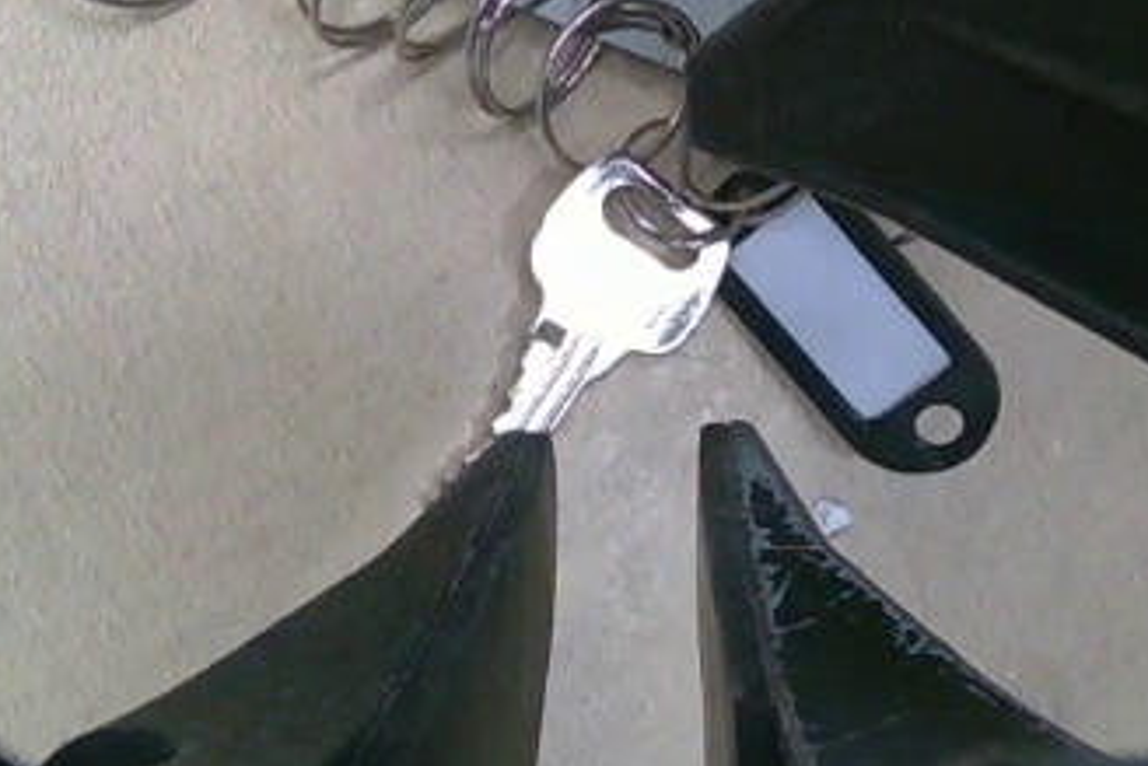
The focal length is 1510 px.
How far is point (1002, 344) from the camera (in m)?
0.22
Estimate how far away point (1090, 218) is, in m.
0.14
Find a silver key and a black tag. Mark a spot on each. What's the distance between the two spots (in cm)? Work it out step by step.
Silver key: pixel (614, 306), depth ≈ 18.8 cm
Black tag: pixel (848, 348), depth ≈ 19.7 cm
Difference across the image ≈ 3.1 cm
Depth difference = 19.7 - 18.8 = 0.9 cm
Straight-line distance = √(difference across the image² + depth difference²) = √(3.1² + 0.9²) = 3.2 cm
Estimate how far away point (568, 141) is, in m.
0.19
